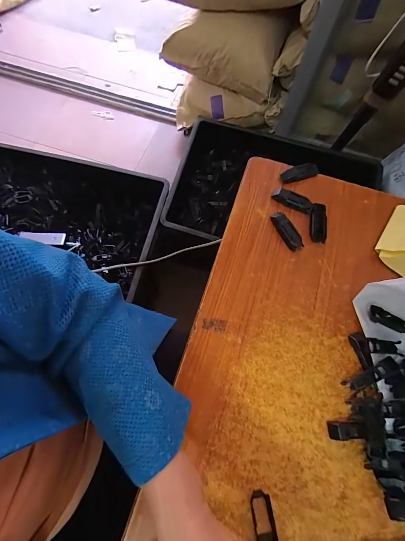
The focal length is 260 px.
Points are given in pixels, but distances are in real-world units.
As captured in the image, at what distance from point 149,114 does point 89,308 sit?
1.27 metres

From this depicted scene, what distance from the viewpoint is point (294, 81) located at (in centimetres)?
95.8

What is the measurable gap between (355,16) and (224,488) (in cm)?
116.5

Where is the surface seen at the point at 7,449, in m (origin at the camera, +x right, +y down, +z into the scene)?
(-0.123, 0.113, 0.164)

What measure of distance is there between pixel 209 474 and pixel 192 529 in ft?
0.37

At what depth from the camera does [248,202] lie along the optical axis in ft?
1.39

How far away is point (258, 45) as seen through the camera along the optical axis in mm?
897

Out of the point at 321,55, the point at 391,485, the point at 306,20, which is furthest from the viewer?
the point at 321,55

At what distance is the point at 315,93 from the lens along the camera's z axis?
0.97 meters

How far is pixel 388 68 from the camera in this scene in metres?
0.62

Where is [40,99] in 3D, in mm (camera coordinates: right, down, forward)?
(-796, -839, 1266)

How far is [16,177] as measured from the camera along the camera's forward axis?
2.666 feet

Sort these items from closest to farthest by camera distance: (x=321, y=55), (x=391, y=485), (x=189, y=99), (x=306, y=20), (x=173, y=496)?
(x=173, y=496) → (x=391, y=485) → (x=306, y=20) → (x=321, y=55) → (x=189, y=99)

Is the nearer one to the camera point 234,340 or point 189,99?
point 234,340

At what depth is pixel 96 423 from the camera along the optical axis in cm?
23.5

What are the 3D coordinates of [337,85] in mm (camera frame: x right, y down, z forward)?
(486, -665, 928)

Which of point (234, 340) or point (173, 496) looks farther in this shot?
point (234, 340)

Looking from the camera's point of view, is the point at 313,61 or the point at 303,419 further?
the point at 313,61

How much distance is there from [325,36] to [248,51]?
249mm

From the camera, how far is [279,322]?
1.190 feet

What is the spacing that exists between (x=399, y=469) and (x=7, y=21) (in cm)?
230.2

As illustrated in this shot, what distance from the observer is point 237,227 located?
0.41m

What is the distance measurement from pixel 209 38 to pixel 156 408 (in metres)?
1.16
